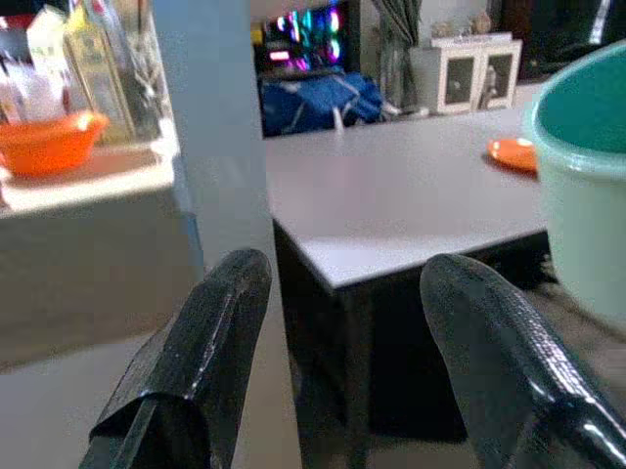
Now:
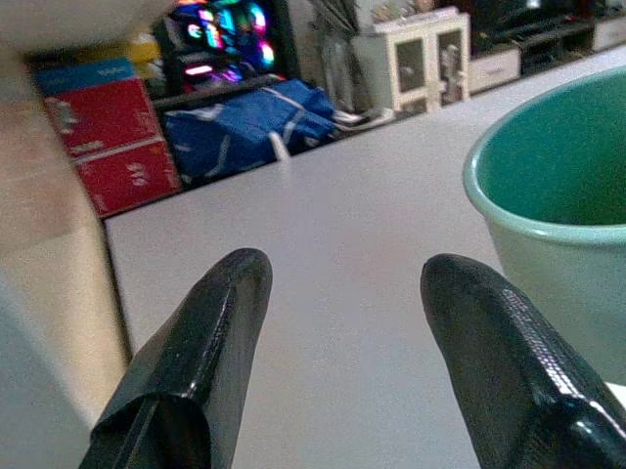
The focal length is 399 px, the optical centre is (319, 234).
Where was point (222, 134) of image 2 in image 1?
[299, 103]
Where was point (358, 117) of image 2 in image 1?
[402, 111]
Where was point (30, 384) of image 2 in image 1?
[257, 153]
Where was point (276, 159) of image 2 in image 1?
[334, 128]
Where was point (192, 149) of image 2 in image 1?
[275, 110]
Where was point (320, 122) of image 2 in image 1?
[370, 108]
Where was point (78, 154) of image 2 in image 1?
hidden
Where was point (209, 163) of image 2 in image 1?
[286, 122]
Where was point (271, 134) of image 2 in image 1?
[334, 109]
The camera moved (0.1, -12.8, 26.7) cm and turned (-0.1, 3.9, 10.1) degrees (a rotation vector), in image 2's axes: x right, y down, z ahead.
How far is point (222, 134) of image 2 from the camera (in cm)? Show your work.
In image 1: (299, 103)
Lens distortion: small
Without the rotation = (299, 103) rotated by (0.1, -3.9, -10.1) degrees = (249, 109)
Disparity in x = 249 − 222 = 27 px
Pixels from centre = 249 − 319 = -70 px
Depth = (focal length × move right − pixels from centre × move ahead) / disparity = (399 × 0.1 − (-70) × 26.7) / 27 = (39.9 − (-1869)) / 27 = 1908.9 / 27 = 70.7 cm
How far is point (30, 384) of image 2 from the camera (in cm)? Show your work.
In image 1: (257, 153)
Lens distortion: small
Without the rotation = (257, 153) rotated by (0.1, -3.9, -10.1) degrees = (215, 166)
Disparity in y = 166 − 384 = -218 px
Pixels from centre = 166 − 234 = -68 px
Depth = (focal length × move down − pixels from centre × move ahead) / disparity = (399 × (-12.8) − (-68) × 26.7) / (-218) = (-5107.2 − (-1815.6)) / (-218) = -3291.6 / (-218) = 15.1 cm
